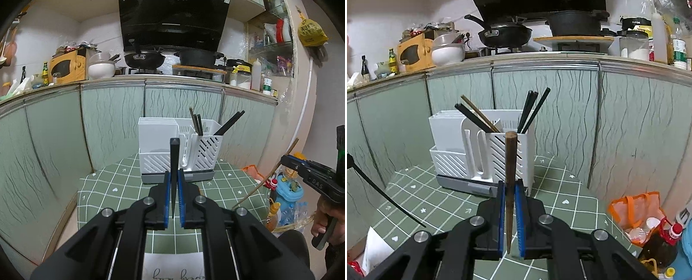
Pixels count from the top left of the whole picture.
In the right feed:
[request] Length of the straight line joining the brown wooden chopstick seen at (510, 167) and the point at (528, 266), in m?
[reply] Looks like 0.230 m.
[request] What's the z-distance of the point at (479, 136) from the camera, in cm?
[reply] Somewhere near 34.3 cm.
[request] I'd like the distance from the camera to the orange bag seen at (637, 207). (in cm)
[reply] Around 54.9 cm.
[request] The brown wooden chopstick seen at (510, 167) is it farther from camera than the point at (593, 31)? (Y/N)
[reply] N
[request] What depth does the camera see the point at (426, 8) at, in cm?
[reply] Depth: 124.7 cm.
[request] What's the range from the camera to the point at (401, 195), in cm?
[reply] The depth is 38.5 cm.
